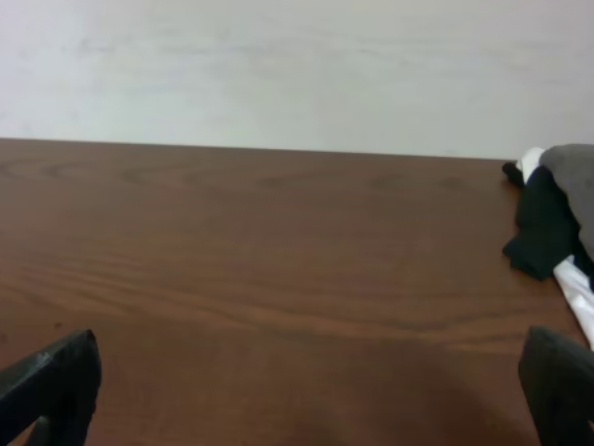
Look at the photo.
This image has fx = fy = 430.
approach-axis distance from fingertips to the white garment @ (572,280) = 223mm.
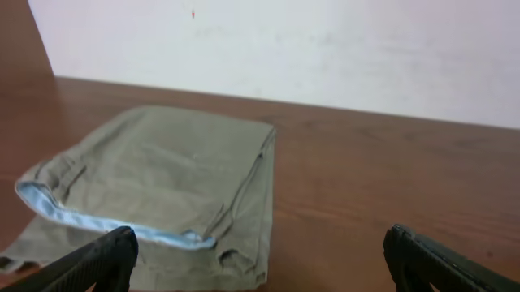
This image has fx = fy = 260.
approach-axis distance from fingertips to the grey garment @ (168,170) = 211mm.
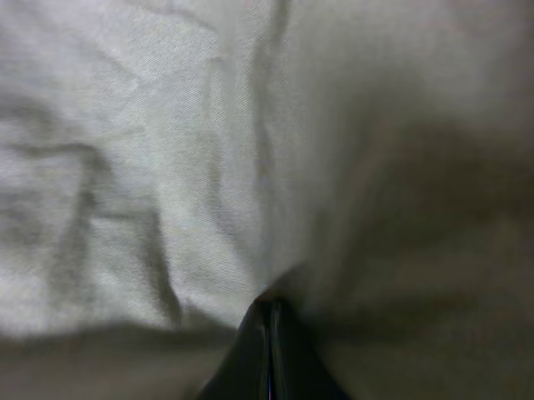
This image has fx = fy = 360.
approach-axis distance from fingertips to the grey garment @ (177,148) = 28mm.
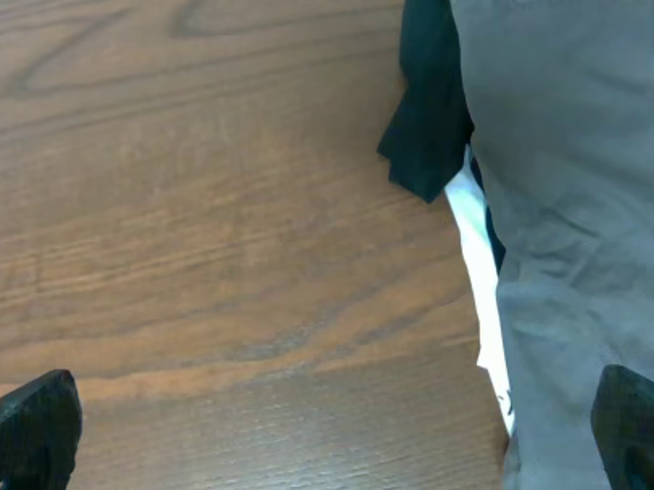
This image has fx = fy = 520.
approach-axis distance from fingertips to the black garment @ (427,132) = 231mm.
